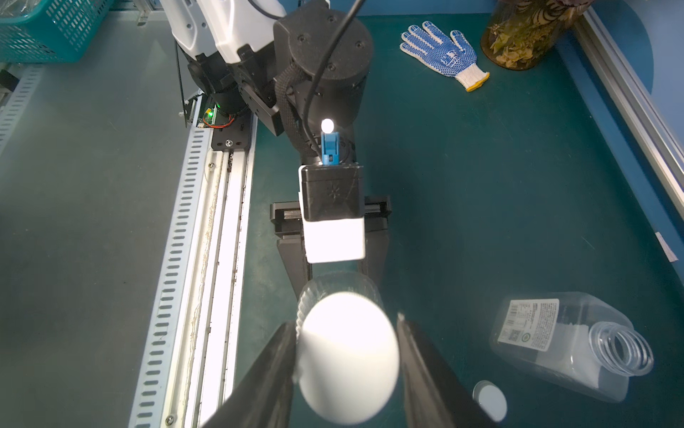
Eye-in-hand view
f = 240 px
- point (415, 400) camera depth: 0.080 m
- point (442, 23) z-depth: 0.627 m
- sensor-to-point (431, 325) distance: 0.366 m
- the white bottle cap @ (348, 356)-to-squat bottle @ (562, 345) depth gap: 0.164 m
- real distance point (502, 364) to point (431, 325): 0.108 m
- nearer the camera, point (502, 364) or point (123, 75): point (502, 364)
